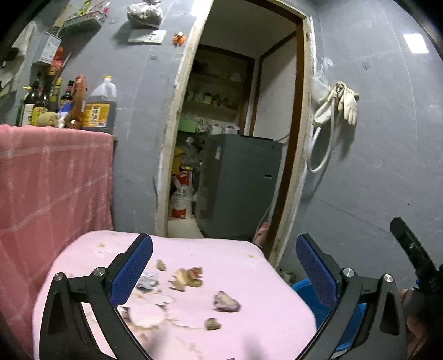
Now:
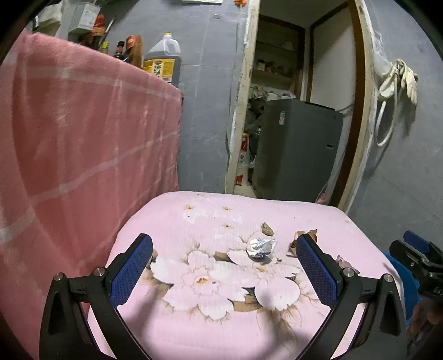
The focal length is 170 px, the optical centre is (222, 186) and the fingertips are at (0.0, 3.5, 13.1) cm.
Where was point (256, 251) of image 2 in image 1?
[142, 282]
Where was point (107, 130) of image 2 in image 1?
[40, 186]
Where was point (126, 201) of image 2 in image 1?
[60, 237]
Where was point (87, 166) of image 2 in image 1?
[28, 213]
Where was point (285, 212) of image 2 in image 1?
[185, 250]
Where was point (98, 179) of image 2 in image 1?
[36, 221]
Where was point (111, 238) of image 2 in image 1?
[49, 264]
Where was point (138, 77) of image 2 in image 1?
[63, 139]
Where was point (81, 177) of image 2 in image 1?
[25, 220]
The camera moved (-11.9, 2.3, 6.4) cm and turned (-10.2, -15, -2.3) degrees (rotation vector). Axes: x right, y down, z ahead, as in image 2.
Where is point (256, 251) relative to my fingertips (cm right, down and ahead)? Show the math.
Match in image 1: (142, 282)
Lens distortion: too large to triangulate
Depth by eye ≈ 21.3 cm
Right of the camera ≈ 4.5 cm
Down from the camera ≈ 8.7 cm
Offset = (right, down, depth) - fingertips = (4.5, 8.7, 21.3) - (0.0, 3.5, 13.1) = (4.5, 5.2, 8.2) cm
Between the fingers? no
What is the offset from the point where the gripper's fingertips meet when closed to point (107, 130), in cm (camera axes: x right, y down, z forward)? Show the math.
Match in image 1: (40, 186)
Lens distortion: too large to triangulate
Depth by eye ≈ 16.9 cm
Right of the camera ≈ -14.4 cm
Down from the camera ≈ -7.1 cm
Offset = (right, down, depth) - fingertips = (-14.4, -7.1, 16.9) - (0.0, 3.5, 13.1) = (-14.4, -10.6, 3.8) cm
Between the fingers? no
